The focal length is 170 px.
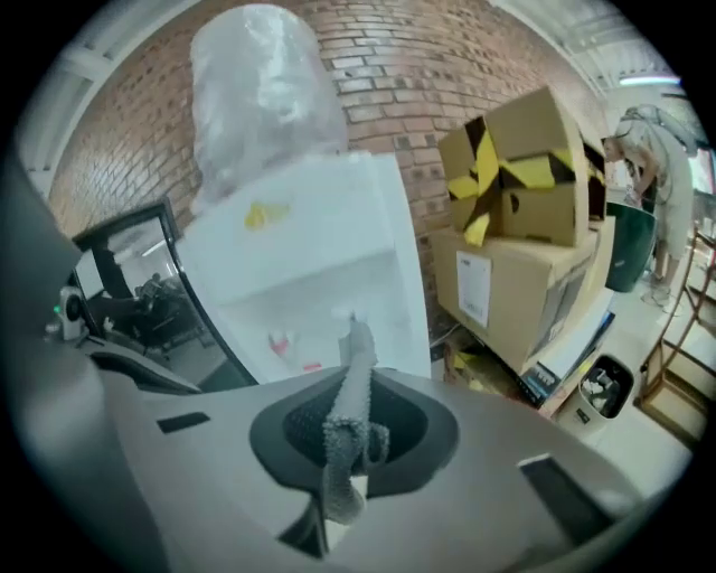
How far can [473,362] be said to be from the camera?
43.6cm

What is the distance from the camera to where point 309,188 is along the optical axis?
0.496 feet

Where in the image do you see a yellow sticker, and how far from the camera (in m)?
(260, 214), 0.151 m

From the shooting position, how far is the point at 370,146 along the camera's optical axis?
0.450 m

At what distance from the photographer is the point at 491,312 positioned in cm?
28.1

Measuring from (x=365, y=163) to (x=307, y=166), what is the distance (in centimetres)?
5.9

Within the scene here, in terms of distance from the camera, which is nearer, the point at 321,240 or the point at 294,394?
the point at 294,394

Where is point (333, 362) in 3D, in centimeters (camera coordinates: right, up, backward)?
(-4.3, -12.9, -26.3)

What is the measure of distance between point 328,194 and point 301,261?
0.075m

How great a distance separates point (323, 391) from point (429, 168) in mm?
678

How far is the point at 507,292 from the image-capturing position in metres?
0.230

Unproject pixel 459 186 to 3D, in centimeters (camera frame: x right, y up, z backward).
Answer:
(22.5, 22.2, -32.1)

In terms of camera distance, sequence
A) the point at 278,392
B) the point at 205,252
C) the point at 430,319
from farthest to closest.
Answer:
the point at 430,319 → the point at 205,252 → the point at 278,392

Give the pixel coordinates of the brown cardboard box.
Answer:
[526,284]

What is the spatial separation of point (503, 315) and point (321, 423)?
1.093 feet

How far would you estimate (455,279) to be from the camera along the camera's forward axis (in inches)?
14.99

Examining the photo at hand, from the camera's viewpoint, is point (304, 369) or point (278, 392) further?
point (304, 369)

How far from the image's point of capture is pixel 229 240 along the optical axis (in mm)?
154

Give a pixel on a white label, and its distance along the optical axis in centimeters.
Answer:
(472, 288), 32.4 centimeters

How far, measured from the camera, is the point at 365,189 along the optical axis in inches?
6.32
